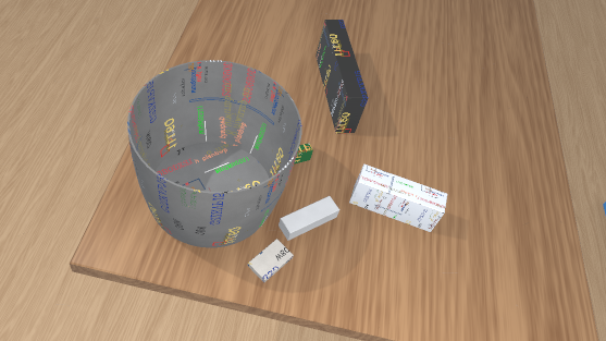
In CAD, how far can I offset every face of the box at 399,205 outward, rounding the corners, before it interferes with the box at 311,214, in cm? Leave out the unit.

3.4

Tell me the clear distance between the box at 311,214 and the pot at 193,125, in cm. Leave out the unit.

1.6

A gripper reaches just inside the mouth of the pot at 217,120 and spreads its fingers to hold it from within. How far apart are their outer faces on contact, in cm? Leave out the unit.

21.9

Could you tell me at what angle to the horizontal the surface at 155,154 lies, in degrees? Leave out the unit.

80

